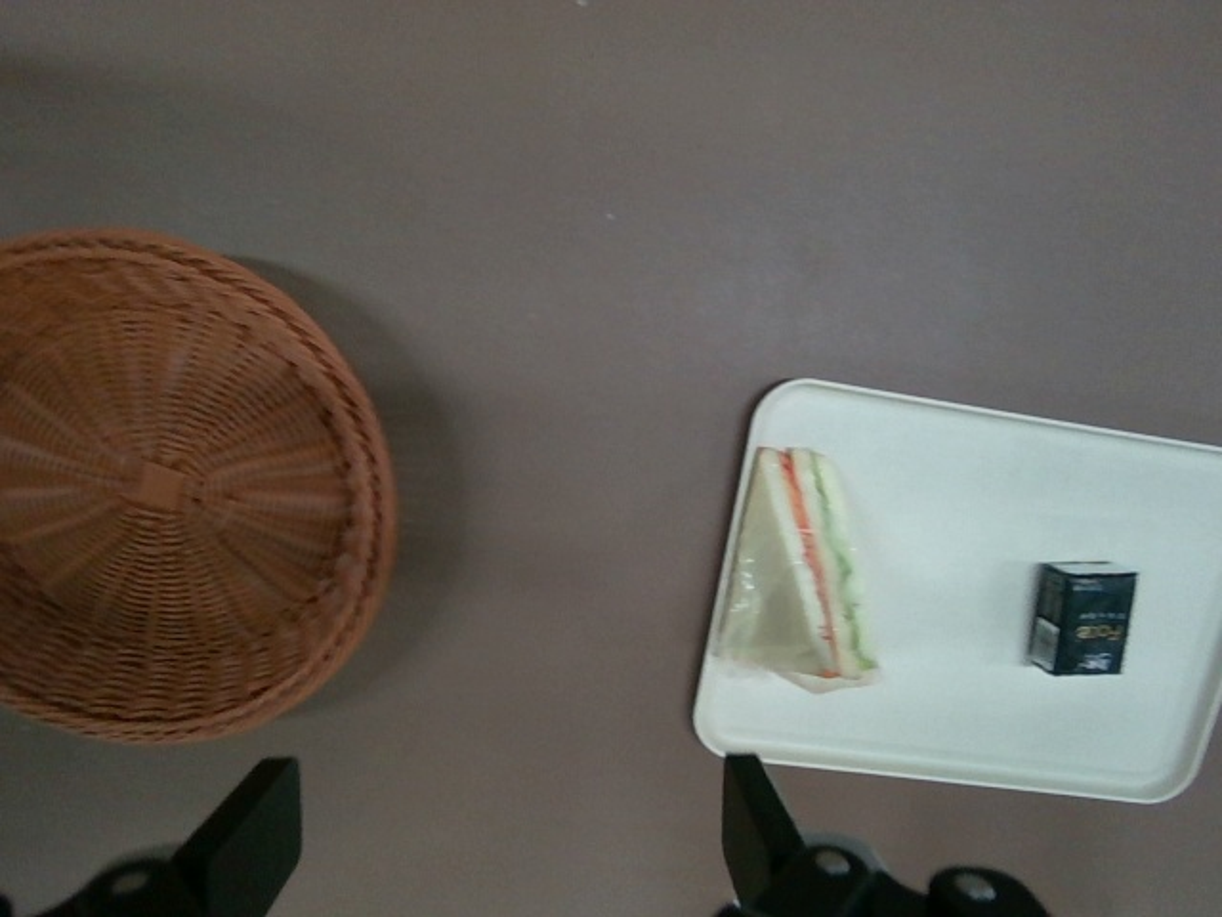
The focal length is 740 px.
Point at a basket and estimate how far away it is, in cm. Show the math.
Location: (197, 488)
Opposite edges: (197, 249), (197, 738)
Size in the image = 738 - 249 = 489 px
Physical size ~ 28.1 cm
Depth = focal length * physical size / size in the image = 740 * 28.1 / 489 = 42.5 cm
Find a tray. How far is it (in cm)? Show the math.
Location: (965, 495)
Opposite edges: (945, 779), (1006, 414)
Size in the image = sqrt((1006 - 945)**2 + (779 - 414)**2) = 370 px
Physical size ~ 26.7 cm
Depth = focal length * physical size / size in the image = 740 * 26.7 / 370 = 53.4 cm
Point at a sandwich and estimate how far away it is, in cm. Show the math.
Location: (791, 619)
Opposite edges: (793, 673), (830, 460)
Size in the image = sqrt((830 - 793)**2 + (673 - 460)**2) = 216 px
Physical size ~ 13.8 cm
Depth = focal length * physical size / size in the image = 740 * 13.8 / 216 = 47.3 cm
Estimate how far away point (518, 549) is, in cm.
48.5
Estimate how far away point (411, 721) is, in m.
0.503
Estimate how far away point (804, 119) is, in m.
0.445
